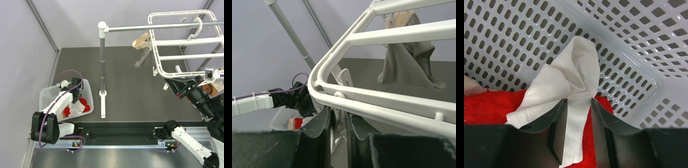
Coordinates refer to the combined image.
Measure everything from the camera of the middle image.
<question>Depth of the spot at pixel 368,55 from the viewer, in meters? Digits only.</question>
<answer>1.01</answer>
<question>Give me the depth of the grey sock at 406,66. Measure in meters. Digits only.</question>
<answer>0.29</answer>
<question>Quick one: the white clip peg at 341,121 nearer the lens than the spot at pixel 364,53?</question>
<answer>Yes</answer>
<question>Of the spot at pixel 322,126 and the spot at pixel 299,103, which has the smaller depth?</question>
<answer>spot at pixel 322,126</answer>
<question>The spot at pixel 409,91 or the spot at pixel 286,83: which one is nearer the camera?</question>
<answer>spot at pixel 409,91</answer>
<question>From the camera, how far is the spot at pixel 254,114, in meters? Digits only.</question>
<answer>0.82</answer>
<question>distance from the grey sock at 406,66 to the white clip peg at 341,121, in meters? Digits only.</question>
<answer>0.23</answer>
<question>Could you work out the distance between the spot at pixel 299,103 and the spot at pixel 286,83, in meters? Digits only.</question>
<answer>0.42</answer>
